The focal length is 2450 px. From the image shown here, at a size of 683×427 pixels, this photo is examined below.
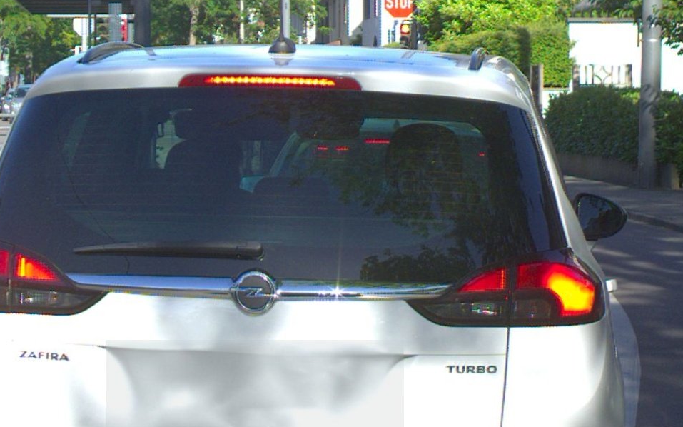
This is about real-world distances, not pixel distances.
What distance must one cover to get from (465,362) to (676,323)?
1078 cm

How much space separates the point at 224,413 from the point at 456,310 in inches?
24.3

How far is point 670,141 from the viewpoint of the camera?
1368 inches

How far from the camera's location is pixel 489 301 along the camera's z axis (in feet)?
19.2

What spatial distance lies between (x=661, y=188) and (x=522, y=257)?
29.0 meters

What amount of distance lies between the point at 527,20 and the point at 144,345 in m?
44.8

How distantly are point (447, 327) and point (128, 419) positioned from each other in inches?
31.3

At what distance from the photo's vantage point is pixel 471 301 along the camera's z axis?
5.84 m

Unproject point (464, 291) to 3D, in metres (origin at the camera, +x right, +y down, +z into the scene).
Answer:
(0.29, 0.19, 5.85)

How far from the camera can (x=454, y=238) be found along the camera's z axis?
19.1 feet

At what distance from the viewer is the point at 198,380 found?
5.86m

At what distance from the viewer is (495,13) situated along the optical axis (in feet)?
186

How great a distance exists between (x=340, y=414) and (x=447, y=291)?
39cm

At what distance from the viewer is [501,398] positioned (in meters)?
5.86

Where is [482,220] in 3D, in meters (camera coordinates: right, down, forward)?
(0.34, 0.02, 5.90)

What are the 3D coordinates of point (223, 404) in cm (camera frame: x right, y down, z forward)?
(-29, 46, 596)

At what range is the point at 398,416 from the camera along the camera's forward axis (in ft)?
19.1

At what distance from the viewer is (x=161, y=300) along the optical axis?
5.87 m
